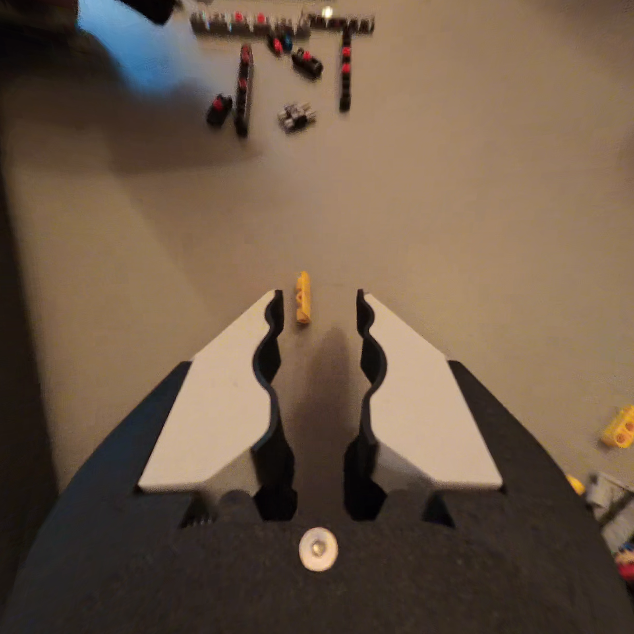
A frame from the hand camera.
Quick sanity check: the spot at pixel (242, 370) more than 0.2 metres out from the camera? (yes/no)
No

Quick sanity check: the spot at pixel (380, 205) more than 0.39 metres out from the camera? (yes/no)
No

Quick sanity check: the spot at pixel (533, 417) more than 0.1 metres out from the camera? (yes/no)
Yes

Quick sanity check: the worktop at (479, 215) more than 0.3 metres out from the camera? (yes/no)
No

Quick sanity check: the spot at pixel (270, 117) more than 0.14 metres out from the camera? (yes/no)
Yes

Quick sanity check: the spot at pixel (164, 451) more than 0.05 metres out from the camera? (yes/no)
Yes

